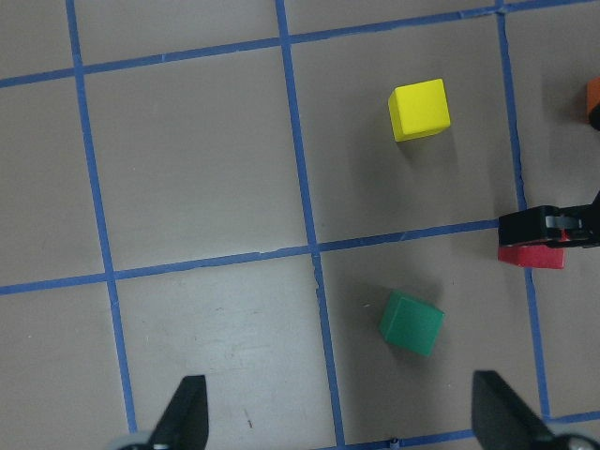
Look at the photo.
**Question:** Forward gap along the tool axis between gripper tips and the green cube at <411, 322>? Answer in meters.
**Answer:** That'd be 0.282 m.

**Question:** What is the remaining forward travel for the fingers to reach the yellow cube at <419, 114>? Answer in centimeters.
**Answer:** 29.9 cm or so.

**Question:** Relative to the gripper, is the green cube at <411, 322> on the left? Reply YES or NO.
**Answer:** NO

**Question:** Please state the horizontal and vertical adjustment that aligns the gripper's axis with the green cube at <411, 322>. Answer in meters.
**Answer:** In the tool frame, pointing the fingers straight at the green cube at <411, 322> calls for a shift of 0.097 m to the right and 0.074 m down.

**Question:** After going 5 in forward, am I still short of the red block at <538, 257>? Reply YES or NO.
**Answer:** YES

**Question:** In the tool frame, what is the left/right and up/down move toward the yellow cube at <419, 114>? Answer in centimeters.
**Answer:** Go 10.4 cm to the right and 13.8 cm up.

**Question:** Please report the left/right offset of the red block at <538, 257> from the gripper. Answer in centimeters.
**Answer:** That's 22.6 cm to the right.

